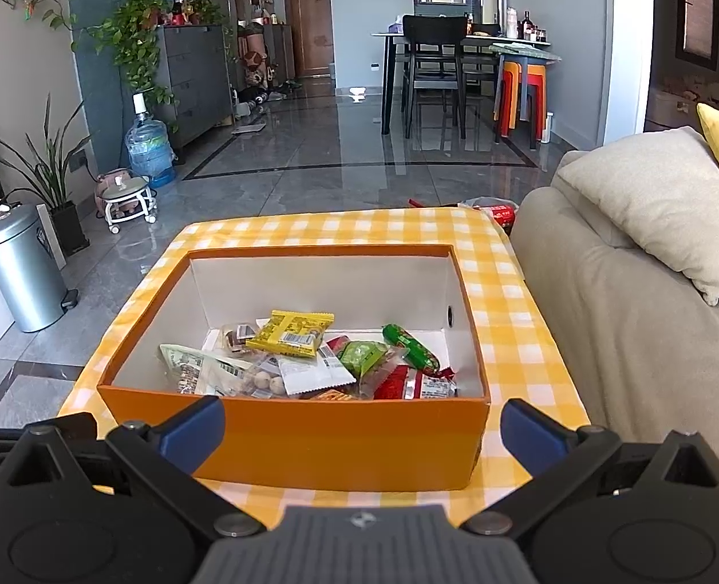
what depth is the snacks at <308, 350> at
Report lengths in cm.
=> Roughly 38.3 centimetres from the viewpoint.
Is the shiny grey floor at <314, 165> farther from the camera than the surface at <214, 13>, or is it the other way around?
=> I'd go with the surface at <214, 13>.
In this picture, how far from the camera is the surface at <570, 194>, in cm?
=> It's roughly 82.7 centimetres from the lens.
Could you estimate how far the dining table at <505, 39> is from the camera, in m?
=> Close to 2.406 metres.
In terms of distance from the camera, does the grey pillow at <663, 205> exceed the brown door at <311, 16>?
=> No
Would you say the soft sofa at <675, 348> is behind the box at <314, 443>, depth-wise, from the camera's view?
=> Yes
